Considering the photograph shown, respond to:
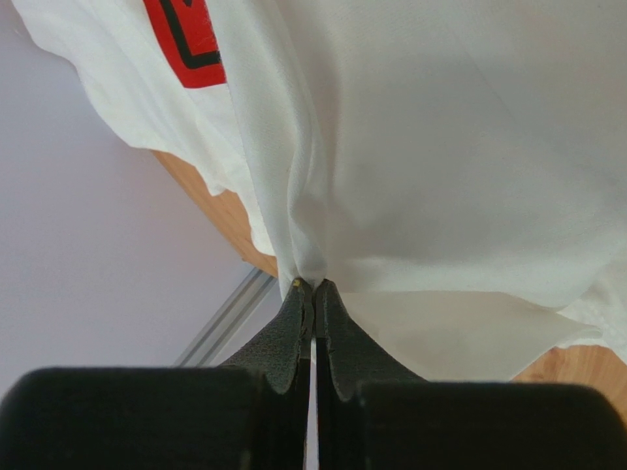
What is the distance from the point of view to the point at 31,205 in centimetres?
43.5

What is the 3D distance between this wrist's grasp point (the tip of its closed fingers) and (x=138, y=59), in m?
0.231

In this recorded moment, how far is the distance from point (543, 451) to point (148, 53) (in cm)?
30.8

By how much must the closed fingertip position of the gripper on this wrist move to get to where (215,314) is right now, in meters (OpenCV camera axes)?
(-0.153, 0.105, 0.513)

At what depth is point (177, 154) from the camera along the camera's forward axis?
43.3 centimetres

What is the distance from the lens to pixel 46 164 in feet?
1.423

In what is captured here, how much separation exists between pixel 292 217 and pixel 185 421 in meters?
0.114

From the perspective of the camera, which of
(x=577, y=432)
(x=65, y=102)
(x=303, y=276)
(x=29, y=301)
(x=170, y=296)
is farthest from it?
(x=170, y=296)

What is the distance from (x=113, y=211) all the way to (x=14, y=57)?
7.05 inches

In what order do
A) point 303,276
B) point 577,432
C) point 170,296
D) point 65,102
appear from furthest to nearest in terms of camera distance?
1. point 170,296
2. point 65,102
3. point 303,276
4. point 577,432

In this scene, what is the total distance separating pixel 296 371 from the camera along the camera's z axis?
2.88 inches

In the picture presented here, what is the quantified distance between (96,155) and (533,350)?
458 millimetres

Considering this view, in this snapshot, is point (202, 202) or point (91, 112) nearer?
point (91, 112)

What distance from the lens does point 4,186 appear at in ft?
1.358

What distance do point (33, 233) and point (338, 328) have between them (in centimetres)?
45.9

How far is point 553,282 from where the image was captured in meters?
0.181

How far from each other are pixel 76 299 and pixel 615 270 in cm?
52.2

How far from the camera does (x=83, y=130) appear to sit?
45.0cm

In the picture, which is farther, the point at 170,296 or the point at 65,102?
the point at 170,296

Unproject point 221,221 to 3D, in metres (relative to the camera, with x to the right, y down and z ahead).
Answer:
(-0.121, -0.017, 0.560)

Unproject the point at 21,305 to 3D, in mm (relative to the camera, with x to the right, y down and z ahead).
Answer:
(-315, 77, 456)

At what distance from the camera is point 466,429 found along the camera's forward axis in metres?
0.030

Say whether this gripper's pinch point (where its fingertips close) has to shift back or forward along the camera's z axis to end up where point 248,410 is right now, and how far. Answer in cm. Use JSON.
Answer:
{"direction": "back", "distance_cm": 11.7}

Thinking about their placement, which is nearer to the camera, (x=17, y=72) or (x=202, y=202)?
(x=17, y=72)

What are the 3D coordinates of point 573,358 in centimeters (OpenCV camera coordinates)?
(15.9, 7.5, 25.4)

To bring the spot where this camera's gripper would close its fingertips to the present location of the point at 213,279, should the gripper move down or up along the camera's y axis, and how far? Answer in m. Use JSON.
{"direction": "down", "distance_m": 0.047}

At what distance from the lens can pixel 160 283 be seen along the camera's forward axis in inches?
22.68
